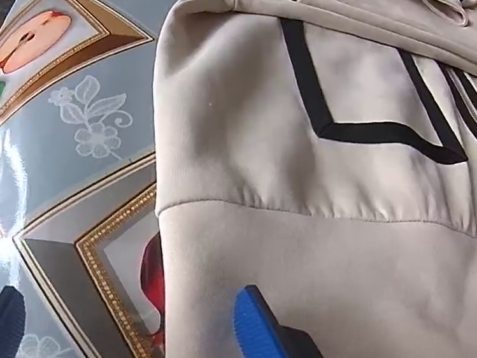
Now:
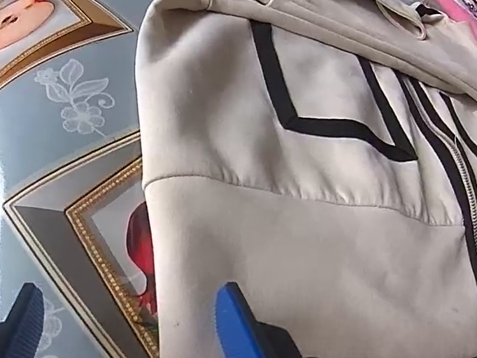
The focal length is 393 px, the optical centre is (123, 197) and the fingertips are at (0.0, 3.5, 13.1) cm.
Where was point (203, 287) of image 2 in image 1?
[217, 327]
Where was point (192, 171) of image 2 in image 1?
[208, 195]
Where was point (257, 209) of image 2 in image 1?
[282, 234]
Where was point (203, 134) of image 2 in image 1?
[223, 151]
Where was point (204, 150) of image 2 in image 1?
[223, 170]
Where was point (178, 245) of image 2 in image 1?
[192, 280]
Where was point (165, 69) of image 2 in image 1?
[184, 81]
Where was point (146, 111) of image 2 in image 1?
[162, 129]
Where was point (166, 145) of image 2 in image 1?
[181, 167]
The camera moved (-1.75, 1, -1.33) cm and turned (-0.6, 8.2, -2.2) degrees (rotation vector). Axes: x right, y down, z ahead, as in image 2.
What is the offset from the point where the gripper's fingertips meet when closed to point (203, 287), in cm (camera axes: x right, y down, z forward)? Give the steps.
Match in image 1: (217, 327)
Lens distortion: large, but it has little effect on this depth
Corrected for the turn = (217, 327) rotated by (0.6, -8.2, 2.2) degrees = (154, 322)
Parallax in x = 154 - 203 = -49 px
Pixels from centre = 154 - 123 = 31 px
Depth = (focal length * move right - pixels from centre * move ahead) / parallax = (393 * (-1.75) - 31 * (-1.33)) / (-49) = (-687.75 - (-41.23)) / (-49) = -646.52 / (-49) = 13.2 cm
Right of the camera = (x - centre x) * depth / focal length = (203 - 123) * 13.2 / 393 = 2.7 cm
Down from the camera = (y - centre y) * depth / focal length = (287 - 197) * 13.2 / 393 = 3.0 cm
From the fingertips = (right, down, depth) - fingertips = (2.7, 3.0, 13.2) - (0.0, 3.5, 13.1) = (2.7, -0.5, 0.1) cm
Between the fingers? maybe
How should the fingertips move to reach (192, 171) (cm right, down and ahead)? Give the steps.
Match in image 1: (208, 195)
Lens distortion: small
Corrected for the turn = (208, 195) rotated by (0.6, -8.2, 2.2) degrees = (151, 193)
Parallax in x = 151 - 192 = -41 px
Pixels from centre = 151 - 123 = 28 px
Depth = (focal length * move right - pixels from centre * move ahead) / parallax = (393 * (-1.75) - 28 * (-1.33)) / (-41) = (-687.75 - (-37.24)) / (-41) = -650.51 / (-41) = 15.9 cm
Right of the camera = (x - centre x) * depth / focal length = (192 - 123) * 15.9 / 393 = 2.8 cm
Down from the camera = (y - centre y) * depth / focal length = (171 - 197) * 15.9 / 393 = -1.1 cm
From the fingertips = (right, down, depth) - fingertips = (2.8, -1.1, 15.9) - (0.0, 3.5, 13.1) = (2.8, -4.6, 2.8) cm
Between the fingers? no
